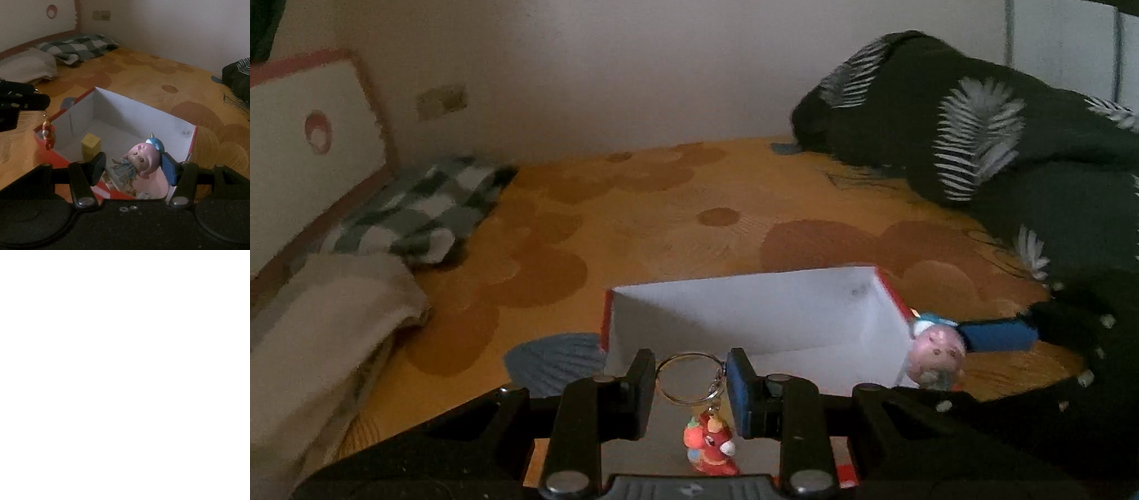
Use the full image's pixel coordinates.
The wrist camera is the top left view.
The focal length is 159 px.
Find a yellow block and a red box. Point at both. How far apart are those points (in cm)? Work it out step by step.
Yellow block: at (91, 146), depth ≈ 30.0 cm
Red box: at (190, 143), depth ≈ 30.3 cm
Difference across the image ≈ 19.8 cm
Depth difference = 30.3 − 30.0 = 0.3 cm
Straight-line distance = √(difference across the image² + depth difference²) = √(19.8² + 0.3²) = 19.8 cm
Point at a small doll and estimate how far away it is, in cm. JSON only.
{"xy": [140, 160], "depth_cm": 13.4}
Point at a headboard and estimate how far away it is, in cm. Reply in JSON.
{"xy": [20, 19], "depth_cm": 64.6}
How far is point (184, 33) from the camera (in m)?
0.966
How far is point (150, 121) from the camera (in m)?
0.385
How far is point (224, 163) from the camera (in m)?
0.380
